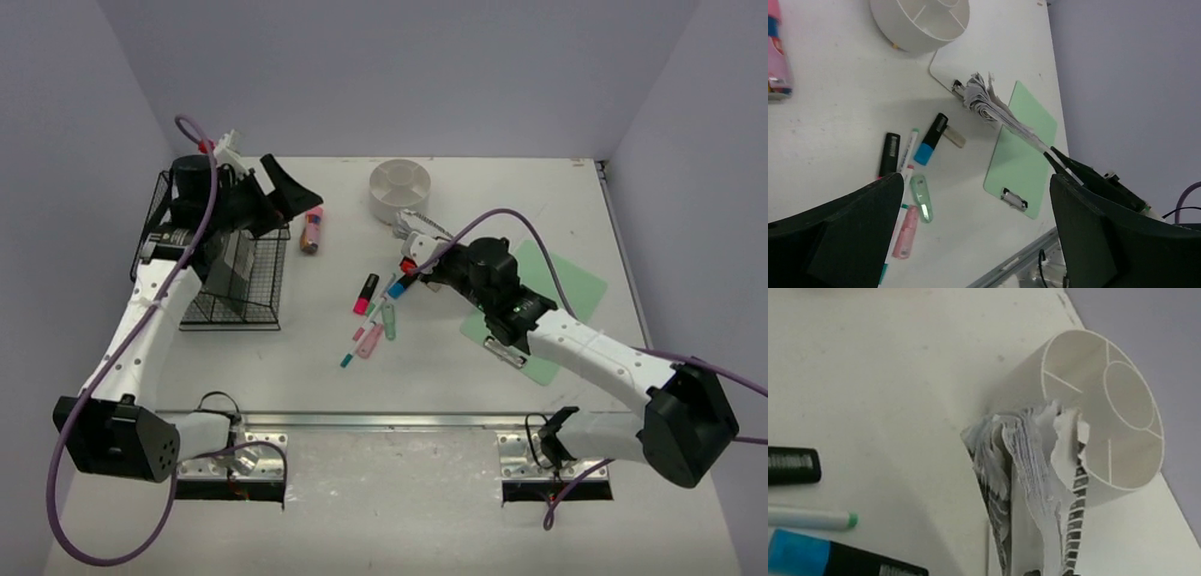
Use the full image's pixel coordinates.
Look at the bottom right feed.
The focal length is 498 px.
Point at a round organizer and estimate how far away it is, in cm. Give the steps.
Position in the image: (1108, 416)
Opposite edges: (1029, 356), (1156, 475)
Size in pixels = sqrt((1156 - 1029)**2 + (475 - 356)**2) = 174 px
True size ~ 14.9 cm
Distance = focal length * true size / size in pixels = 498 * 14.9 / 174 = 42.6 cm
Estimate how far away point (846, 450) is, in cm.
35.3
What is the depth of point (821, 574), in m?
0.306
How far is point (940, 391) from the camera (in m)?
0.424
